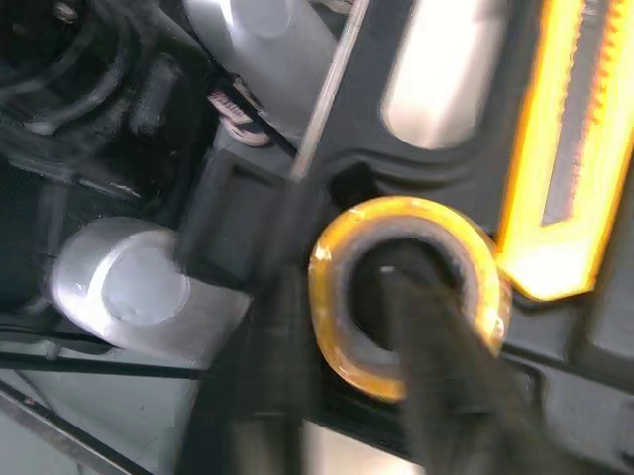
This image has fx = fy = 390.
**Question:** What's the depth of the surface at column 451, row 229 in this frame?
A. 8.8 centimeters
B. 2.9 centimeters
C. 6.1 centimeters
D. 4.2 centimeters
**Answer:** A

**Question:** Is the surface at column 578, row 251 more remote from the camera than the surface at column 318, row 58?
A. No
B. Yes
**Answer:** A

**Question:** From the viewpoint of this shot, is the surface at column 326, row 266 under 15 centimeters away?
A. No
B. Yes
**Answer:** B

